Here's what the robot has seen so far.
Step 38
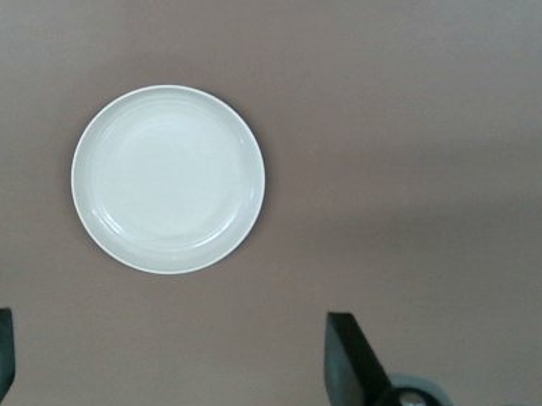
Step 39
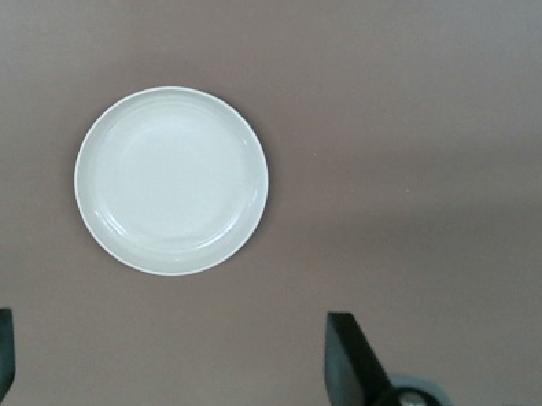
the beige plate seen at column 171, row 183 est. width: 7.9 in
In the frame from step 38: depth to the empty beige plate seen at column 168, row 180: 22.2 in
